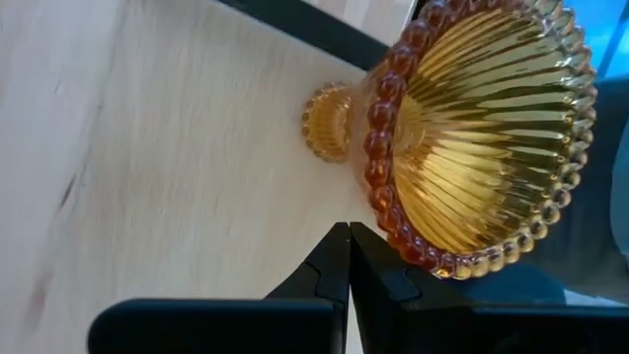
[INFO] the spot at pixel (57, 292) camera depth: 126 millimetres
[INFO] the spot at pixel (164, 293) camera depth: 141 millimetres
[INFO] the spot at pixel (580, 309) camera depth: 35 millimetres
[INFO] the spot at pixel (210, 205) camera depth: 141 millimetres
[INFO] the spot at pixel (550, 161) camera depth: 92 millimetres
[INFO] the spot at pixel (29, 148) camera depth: 232 millimetres
